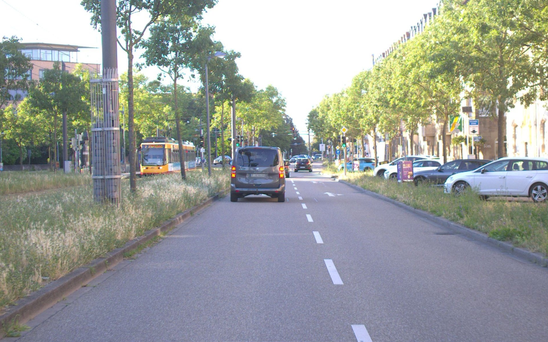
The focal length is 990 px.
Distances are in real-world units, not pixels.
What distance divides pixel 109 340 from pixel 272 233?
11.9 metres

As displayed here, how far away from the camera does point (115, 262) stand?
13.4m

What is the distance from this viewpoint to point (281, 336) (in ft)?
27.6

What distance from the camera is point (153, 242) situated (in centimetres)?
1670

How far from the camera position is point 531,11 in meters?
23.7

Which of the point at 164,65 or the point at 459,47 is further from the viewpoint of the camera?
the point at 164,65

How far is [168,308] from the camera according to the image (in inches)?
389

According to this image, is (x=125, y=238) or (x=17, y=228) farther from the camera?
(x=125, y=238)

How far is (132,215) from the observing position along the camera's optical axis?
18086 mm

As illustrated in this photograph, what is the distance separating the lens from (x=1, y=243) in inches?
449

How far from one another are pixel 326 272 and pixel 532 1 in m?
13.0

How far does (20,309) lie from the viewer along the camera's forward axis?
8.80m

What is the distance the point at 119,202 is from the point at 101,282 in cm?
698

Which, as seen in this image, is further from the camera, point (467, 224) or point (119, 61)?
point (467, 224)

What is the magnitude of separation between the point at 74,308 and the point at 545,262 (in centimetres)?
752

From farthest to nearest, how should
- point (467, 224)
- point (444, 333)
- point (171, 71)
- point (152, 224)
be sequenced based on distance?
point (171, 71)
point (467, 224)
point (152, 224)
point (444, 333)

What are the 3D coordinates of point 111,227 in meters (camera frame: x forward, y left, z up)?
(14.76, 2.42, -0.85)

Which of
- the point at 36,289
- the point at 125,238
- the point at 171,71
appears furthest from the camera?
the point at 171,71

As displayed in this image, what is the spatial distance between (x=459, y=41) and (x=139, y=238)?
79.0 feet

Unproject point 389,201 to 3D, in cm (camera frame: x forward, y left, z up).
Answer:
(3424, -398, -106)

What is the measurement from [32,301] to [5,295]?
2.12 feet

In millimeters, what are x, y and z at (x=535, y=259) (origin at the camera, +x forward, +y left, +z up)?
(14941, -3947, -1330)

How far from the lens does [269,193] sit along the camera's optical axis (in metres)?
32.4
